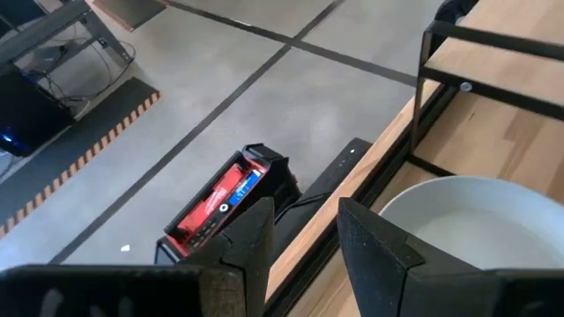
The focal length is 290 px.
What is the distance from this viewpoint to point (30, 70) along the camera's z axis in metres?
2.252

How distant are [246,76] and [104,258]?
134.3 centimetres

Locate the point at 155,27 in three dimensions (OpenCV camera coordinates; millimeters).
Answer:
(-1231, -1280, 2720)

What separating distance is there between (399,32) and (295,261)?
185.5cm

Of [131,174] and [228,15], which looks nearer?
[131,174]

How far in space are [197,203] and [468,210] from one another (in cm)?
79.2

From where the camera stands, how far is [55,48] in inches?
91.55

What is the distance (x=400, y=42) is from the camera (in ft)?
5.577

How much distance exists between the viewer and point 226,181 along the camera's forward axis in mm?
955

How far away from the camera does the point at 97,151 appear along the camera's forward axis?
1.907 meters

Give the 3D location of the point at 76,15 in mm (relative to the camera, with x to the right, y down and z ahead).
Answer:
(-1602, -1124, 2180)

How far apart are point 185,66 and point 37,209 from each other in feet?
4.479

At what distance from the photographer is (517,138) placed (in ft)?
1.033

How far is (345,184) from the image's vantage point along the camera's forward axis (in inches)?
13.23

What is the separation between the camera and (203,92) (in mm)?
1960

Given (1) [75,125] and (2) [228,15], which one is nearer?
(1) [75,125]

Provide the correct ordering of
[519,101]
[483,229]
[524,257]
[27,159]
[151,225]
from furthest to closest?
[27,159], [151,225], [483,229], [524,257], [519,101]
